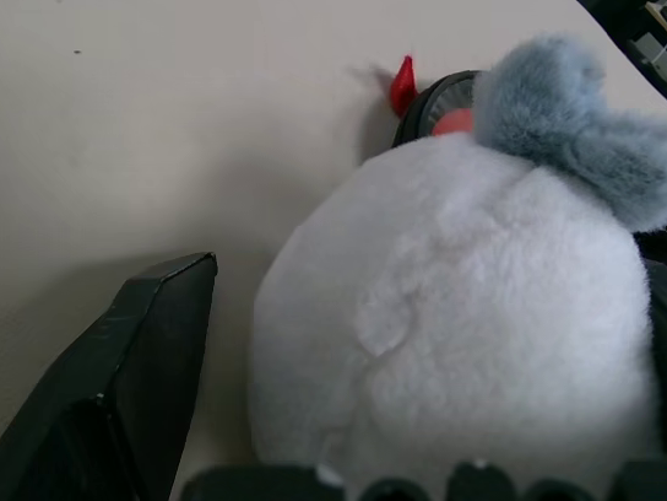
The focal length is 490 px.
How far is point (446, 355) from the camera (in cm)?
6.6
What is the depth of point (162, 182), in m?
0.112
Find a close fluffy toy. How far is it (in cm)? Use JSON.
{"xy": [467, 317], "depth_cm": 6.7}
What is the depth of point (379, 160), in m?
0.093
